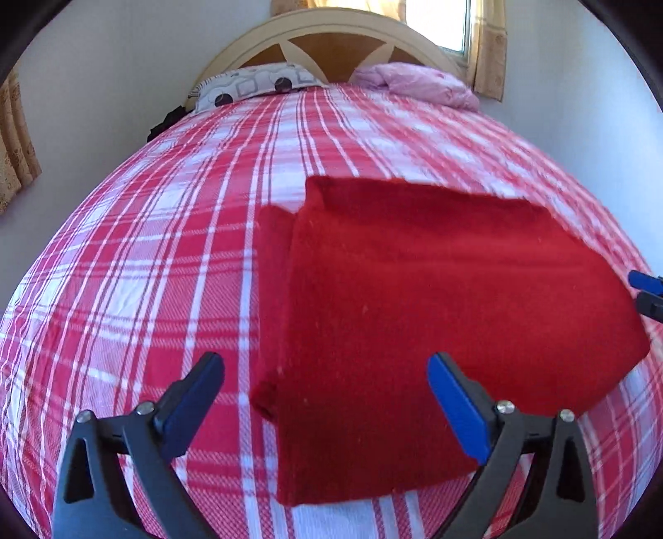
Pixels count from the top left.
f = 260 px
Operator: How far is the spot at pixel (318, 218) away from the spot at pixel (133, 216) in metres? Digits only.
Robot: 0.272
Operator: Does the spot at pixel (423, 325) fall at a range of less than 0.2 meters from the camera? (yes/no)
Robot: Yes.
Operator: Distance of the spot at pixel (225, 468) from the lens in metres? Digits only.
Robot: 0.105
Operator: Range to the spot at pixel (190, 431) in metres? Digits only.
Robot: 0.071
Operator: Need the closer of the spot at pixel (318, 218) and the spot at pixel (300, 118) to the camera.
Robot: spot at pixel (318, 218)
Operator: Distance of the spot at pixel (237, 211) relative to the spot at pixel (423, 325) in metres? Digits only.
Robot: 0.215
